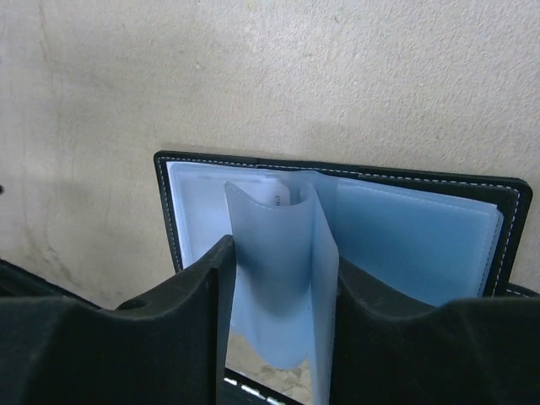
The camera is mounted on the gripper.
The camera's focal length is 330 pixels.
How much left-right adjustment before the fingers are lined up with the pale card near <257, 189>? Tell me briefly.
Answer: Maybe 0.7 cm left.
How far in front of the tool tip does the pale card near <257, 189> sit along the gripper's axis, ignoring sideways offset? Tell me briefly.
Answer: Looks like 1.7 cm.
